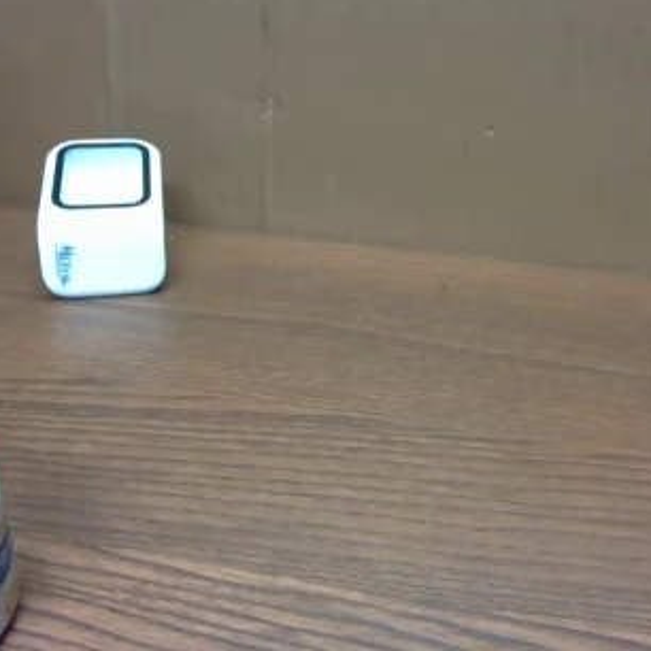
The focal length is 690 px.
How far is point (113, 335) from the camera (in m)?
0.47
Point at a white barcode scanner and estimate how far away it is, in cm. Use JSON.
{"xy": [98, 218], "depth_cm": 50.7}
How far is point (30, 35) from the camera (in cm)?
61.5
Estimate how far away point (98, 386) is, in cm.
42.1
